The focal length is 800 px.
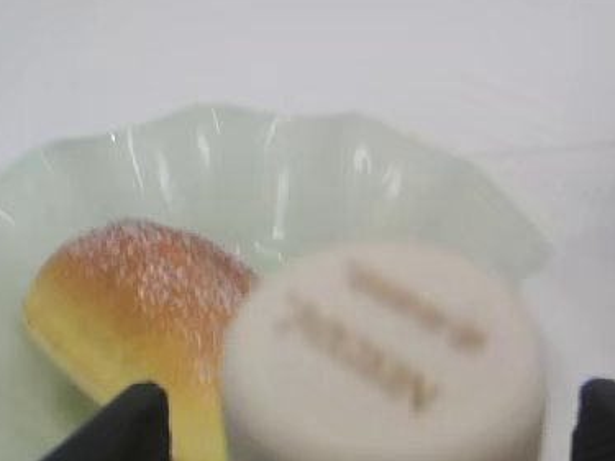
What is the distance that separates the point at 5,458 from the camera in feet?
0.79

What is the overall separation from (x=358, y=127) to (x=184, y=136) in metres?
0.08

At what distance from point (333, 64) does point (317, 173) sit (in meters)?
0.21

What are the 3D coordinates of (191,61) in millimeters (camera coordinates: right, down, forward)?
(-81, -118, 569)

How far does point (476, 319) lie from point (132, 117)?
449mm

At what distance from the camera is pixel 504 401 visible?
2.84 inches

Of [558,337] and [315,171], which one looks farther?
[315,171]

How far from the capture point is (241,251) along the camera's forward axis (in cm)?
35.9

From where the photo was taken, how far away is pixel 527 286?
0.35 m

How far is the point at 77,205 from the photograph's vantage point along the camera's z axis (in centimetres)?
33.9

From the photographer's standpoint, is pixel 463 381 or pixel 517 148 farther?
pixel 517 148

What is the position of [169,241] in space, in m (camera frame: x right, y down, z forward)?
(-0.045, 0.004, 0.267)

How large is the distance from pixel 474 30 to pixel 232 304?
0.41 metres

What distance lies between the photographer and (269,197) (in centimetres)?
36.4

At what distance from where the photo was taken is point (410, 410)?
0.07 metres

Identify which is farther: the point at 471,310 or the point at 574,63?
the point at 574,63

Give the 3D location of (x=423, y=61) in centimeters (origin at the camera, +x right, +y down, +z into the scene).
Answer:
(8.0, -11.6, 55.0)

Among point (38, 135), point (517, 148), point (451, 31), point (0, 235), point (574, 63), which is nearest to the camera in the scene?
point (0, 235)

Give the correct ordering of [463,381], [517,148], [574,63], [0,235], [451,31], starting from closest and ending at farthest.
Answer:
[463,381]
[0,235]
[517,148]
[574,63]
[451,31]

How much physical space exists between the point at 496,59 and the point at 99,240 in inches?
14.00

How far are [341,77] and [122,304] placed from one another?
1.044 ft

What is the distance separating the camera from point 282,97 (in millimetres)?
514

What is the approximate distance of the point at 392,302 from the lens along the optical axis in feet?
0.26
